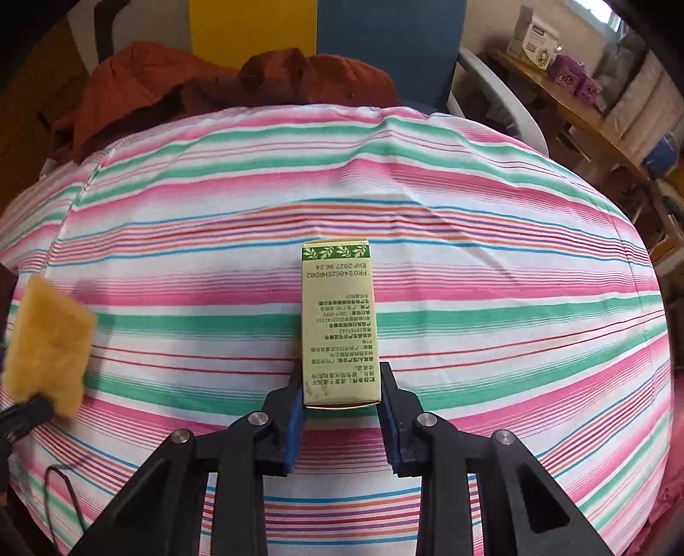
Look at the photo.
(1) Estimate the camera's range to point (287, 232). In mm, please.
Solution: Point (287, 232) sits about 158 mm away.
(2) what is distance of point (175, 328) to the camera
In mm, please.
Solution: That's 136 mm.
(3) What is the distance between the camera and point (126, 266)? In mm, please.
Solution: 148 mm or so.
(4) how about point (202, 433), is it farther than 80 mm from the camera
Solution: yes
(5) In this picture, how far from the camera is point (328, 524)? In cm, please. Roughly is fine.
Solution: About 10 cm.
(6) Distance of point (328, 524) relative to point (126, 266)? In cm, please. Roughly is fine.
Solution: approx 22 cm
